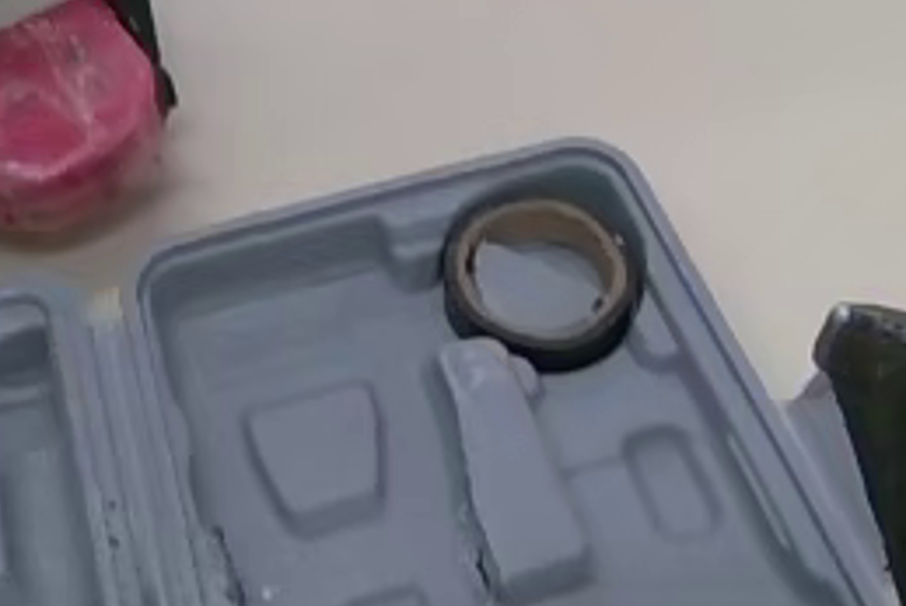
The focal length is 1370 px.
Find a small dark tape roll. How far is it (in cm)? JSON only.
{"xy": [554, 222], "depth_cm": 30.4}
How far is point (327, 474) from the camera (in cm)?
27.7
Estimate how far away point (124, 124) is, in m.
0.322
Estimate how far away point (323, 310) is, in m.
0.304
